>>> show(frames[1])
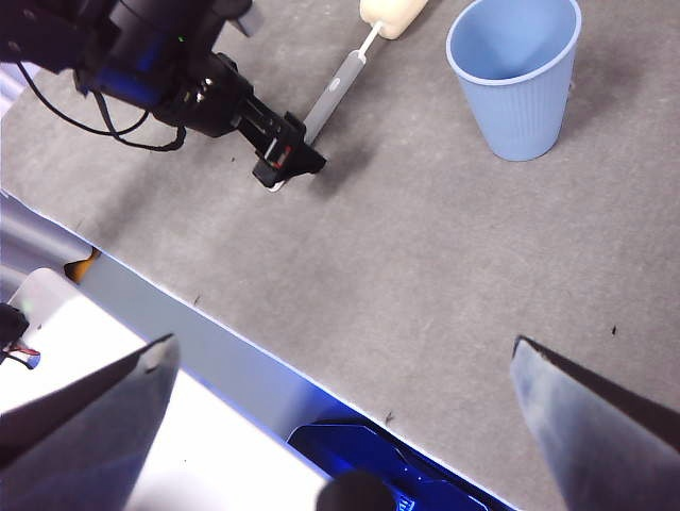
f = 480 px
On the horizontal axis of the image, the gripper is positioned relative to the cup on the left.
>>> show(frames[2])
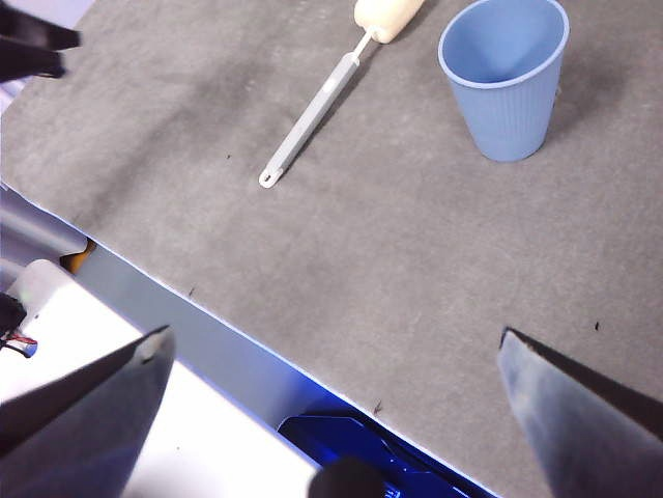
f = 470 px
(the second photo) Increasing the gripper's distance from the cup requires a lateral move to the left.
